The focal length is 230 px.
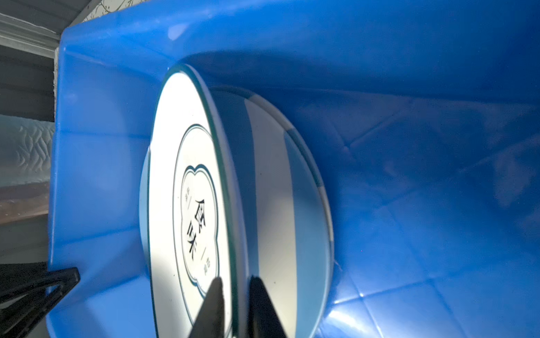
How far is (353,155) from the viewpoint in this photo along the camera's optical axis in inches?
5.63

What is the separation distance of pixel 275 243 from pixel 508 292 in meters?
0.102

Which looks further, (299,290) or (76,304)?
(76,304)

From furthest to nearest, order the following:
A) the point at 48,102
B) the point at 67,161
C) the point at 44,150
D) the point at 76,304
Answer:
the point at 48,102
the point at 44,150
the point at 76,304
the point at 67,161

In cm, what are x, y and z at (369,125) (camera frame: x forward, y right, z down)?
(13.8, 5.4, -2.3)

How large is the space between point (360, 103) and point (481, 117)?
1.94 inches

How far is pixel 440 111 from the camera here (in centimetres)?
12.2

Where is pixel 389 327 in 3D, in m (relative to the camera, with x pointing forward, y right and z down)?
(0.138, 0.062, 0.078)

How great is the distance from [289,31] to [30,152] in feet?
1.057

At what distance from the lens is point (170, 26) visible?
0.333ft

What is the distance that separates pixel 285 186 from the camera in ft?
0.483

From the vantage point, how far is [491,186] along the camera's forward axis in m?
0.115

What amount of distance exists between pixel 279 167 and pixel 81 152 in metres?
0.178

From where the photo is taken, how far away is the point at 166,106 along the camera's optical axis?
0.165 meters

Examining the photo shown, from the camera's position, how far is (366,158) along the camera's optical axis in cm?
14.0

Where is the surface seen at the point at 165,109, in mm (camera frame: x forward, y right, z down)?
(167, -80, -42)

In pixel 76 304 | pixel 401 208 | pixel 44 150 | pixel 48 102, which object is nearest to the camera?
pixel 401 208

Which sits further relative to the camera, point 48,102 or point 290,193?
point 48,102

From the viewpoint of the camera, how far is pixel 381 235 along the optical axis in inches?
5.42

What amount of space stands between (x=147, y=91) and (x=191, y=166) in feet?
0.366

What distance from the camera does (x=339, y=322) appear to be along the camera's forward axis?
15.2 cm

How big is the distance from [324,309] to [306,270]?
0.102 feet

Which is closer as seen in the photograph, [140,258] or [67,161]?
[67,161]
